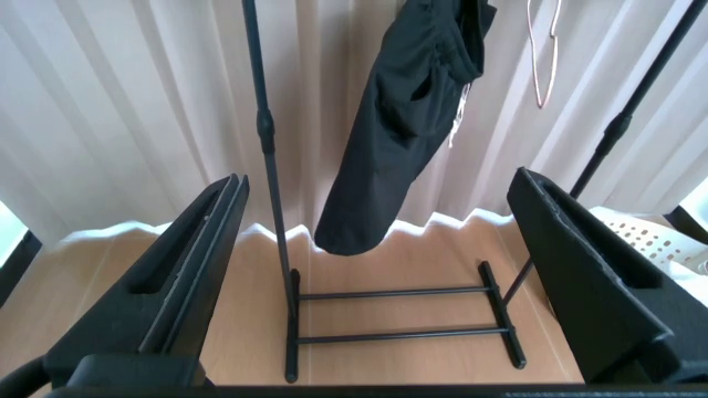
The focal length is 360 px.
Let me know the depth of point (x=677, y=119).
1.31 metres
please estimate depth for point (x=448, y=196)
1.55 metres
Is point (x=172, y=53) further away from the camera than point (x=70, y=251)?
No
